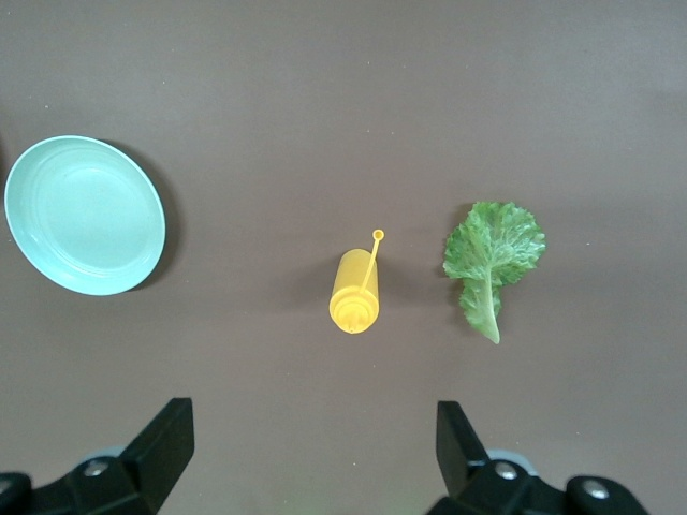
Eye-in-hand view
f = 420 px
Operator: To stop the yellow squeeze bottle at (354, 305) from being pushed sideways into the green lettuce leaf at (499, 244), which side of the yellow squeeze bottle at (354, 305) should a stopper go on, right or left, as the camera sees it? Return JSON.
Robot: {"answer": "right"}
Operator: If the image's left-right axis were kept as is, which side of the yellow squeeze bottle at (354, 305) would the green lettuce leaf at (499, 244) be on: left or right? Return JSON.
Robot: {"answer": "right"}
